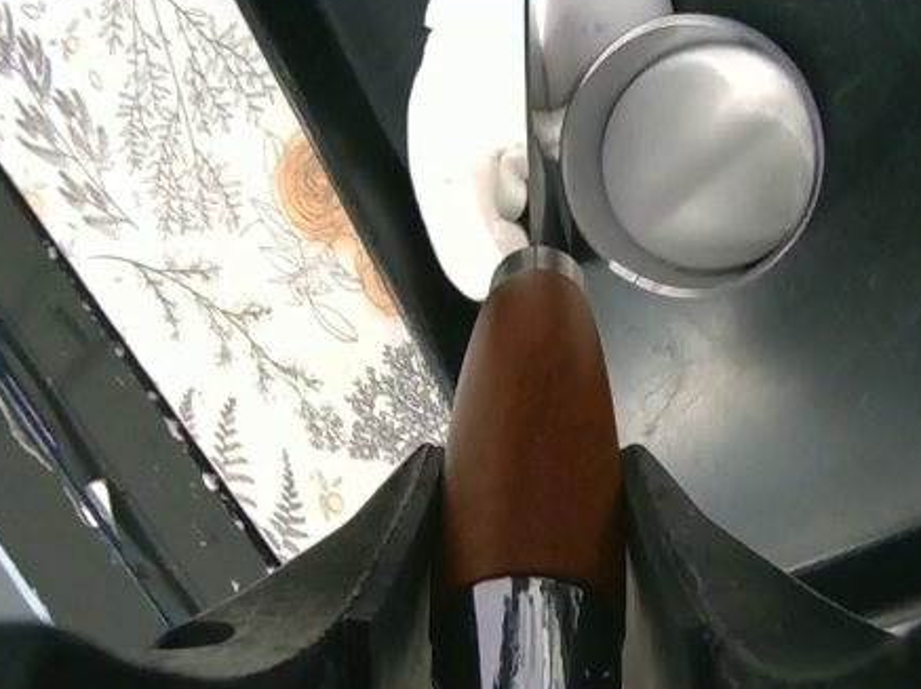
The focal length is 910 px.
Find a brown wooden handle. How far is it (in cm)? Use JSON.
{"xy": [530, 515], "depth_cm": 12.0}
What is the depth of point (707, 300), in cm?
27.5
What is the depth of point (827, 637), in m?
0.072
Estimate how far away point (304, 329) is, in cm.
33.0
